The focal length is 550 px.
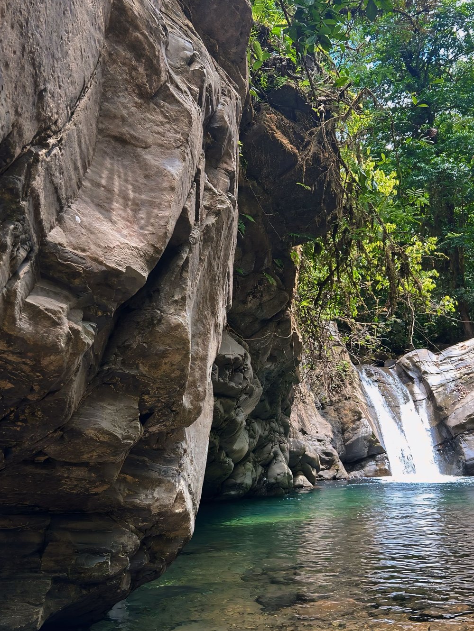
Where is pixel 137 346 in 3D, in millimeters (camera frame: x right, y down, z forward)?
(-538, 172, 3003)

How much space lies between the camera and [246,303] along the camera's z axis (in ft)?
27.6

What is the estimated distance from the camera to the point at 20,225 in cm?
213

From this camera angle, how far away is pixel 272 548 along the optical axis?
6683mm

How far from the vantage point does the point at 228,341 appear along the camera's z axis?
8275 millimetres

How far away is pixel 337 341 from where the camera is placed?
947 centimetres

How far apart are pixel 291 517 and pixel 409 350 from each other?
13.2 metres

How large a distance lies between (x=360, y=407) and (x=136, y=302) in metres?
15.2

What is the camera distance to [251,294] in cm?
832

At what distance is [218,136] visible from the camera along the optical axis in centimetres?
399

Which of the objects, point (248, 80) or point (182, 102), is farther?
point (248, 80)

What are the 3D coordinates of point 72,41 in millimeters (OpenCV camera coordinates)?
(-668, -1113, 2299)

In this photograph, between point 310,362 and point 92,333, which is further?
point 310,362

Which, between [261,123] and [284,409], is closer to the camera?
[261,123]

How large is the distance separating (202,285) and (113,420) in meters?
1.15

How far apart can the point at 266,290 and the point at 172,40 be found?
527 centimetres

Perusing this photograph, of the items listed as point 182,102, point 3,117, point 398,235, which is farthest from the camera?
point 398,235

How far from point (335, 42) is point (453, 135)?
1650 cm

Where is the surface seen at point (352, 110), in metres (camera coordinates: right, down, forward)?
(1.41, -2.50, 6.73)

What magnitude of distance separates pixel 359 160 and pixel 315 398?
1014 centimetres

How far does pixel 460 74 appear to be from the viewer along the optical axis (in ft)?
81.8

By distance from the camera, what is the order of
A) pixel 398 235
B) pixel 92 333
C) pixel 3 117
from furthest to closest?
pixel 398 235 > pixel 92 333 > pixel 3 117

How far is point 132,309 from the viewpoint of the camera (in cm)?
303
